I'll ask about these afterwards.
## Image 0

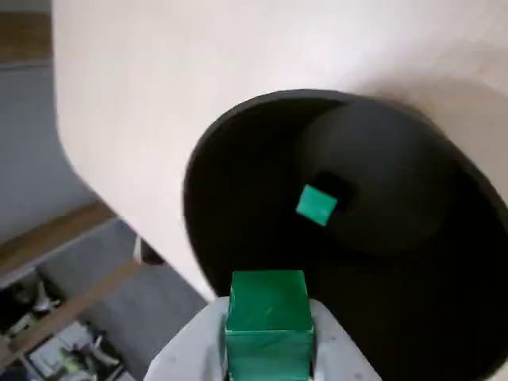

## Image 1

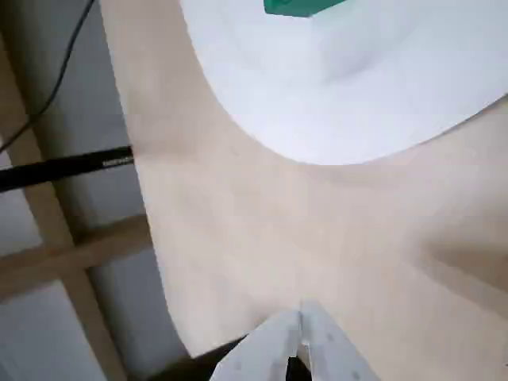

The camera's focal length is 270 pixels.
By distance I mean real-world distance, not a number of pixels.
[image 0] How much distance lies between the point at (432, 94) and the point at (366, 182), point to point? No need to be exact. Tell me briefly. approx 6 cm
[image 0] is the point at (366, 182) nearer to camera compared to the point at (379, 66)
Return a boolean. False
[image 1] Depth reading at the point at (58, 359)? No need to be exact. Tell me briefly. 70 cm.
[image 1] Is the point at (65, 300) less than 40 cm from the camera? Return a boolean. False
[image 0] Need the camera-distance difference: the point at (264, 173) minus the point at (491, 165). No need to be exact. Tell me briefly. Depth difference is 5 cm.
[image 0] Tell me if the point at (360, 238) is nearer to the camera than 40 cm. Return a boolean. True
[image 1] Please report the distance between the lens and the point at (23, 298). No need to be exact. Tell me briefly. Looks like 62 cm.
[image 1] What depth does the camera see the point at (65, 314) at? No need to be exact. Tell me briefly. Its depth is about 68 cm.
